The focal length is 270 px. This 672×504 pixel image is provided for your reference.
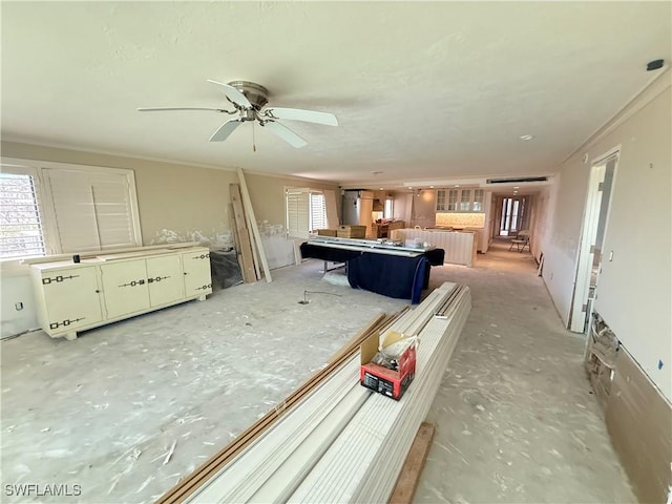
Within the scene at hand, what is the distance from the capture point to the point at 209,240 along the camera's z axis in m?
5.32

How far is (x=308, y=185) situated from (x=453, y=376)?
247 inches

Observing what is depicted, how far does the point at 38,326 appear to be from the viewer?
11.1 feet

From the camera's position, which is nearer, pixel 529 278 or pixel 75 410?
pixel 75 410

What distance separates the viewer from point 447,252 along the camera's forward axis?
7172 mm

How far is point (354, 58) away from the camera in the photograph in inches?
56.9

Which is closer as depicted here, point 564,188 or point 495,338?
point 495,338

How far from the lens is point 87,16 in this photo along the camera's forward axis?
44.7 inches

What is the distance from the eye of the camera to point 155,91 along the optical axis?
1858 millimetres

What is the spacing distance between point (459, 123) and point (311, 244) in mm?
3721

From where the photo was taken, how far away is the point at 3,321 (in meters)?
3.15

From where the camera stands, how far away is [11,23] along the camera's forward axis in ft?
3.84

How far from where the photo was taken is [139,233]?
14.1ft

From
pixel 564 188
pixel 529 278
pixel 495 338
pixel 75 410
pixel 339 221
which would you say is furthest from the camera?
pixel 339 221

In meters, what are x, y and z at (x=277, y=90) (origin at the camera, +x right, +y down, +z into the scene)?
(-0.41, -1.12, 1.85)

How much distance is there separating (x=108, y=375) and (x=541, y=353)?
169 inches

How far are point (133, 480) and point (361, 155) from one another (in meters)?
4.23

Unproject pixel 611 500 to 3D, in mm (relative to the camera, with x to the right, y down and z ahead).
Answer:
(1436, 1294, 1386)

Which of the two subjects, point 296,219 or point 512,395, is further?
point 296,219

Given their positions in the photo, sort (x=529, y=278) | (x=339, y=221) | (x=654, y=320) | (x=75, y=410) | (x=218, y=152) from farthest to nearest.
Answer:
(x=339, y=221) → (x=529, y=278) → (x=218, y=152) → (x=75, y=410) → (x=654, y=320)

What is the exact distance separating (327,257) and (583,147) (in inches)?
167

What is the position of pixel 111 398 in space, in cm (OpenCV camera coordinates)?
(-182, 119, 216)

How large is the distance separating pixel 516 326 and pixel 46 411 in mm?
4767
